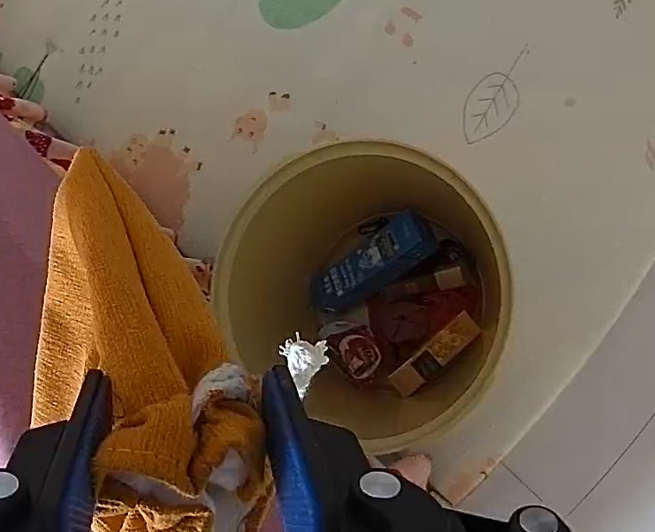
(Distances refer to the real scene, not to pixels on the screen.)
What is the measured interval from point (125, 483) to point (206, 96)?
83.4cm

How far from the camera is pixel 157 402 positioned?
0.348 feet

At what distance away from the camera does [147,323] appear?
0.391ft

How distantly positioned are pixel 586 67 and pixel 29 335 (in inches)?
30.00

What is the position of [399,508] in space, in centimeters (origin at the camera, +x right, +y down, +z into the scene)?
(1.3, 3.7, 7.7)

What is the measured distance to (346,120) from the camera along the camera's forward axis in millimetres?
782

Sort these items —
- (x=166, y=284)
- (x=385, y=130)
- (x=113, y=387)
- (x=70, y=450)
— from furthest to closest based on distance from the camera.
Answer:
1. (x=385, y=130)
2. (x=166, y=284)
3. (x=113, y=387)
4. (x=70, y=450)

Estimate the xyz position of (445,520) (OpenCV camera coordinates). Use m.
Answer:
(0.020, 0.038, 0.076)

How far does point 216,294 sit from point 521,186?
1.454ft

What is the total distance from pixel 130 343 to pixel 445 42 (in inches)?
29.77

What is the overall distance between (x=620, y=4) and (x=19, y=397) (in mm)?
888

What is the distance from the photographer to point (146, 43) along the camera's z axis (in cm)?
89.5

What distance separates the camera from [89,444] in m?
0.089

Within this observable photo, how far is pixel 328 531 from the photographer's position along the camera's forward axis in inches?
2.96

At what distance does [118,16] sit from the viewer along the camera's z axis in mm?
922

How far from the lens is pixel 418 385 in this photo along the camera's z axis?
0.656 metres

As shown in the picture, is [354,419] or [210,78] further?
[210,78]

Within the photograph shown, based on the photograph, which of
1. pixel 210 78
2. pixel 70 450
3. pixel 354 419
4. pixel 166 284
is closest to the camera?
pixel 70 450

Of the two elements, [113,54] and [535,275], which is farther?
[113,54]

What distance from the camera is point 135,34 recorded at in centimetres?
90.5

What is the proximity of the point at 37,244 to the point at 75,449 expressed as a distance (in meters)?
0.409

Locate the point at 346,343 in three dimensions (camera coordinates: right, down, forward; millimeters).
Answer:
(27, 103, 725)

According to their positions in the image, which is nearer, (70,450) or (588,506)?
(70,450)
